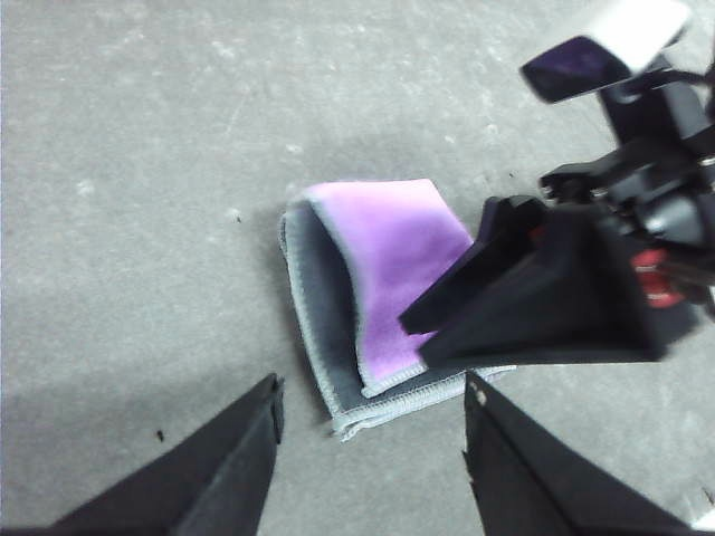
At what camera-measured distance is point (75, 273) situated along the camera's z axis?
0.253 m

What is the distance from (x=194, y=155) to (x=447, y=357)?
210 mm

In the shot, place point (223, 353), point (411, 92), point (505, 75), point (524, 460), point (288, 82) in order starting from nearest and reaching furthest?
point (524, 460), point (223, 353), point (288, 82), point (411, 92), point (505, 75)

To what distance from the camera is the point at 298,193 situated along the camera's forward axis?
323 millimetres

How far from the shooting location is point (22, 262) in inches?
9.73

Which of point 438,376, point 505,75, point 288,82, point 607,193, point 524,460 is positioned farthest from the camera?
point 505,75

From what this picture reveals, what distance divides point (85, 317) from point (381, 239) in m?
0.152

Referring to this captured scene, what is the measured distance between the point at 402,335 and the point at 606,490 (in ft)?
0.645

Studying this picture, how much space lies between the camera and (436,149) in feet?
1.271

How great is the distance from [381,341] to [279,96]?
0.195 metres

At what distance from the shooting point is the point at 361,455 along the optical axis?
0.851 ft

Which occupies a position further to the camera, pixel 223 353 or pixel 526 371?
pixel 526 371

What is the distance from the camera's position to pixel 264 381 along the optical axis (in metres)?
0.117

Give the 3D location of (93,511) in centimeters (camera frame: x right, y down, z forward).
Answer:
(-3.9, 3.4, 7.1)

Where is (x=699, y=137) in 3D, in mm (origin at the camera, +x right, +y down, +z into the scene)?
(131, -52, 204)

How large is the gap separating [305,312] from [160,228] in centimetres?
9.2

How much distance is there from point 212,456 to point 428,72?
1.320ft

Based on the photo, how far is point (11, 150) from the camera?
0.272m

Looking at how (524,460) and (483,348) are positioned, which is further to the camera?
(483,348)

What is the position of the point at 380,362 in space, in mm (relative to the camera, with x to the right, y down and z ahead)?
(4, 50, 268)

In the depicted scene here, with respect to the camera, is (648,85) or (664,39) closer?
(664,39)

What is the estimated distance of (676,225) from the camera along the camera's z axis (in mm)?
197

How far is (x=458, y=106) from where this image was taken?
42.2cm
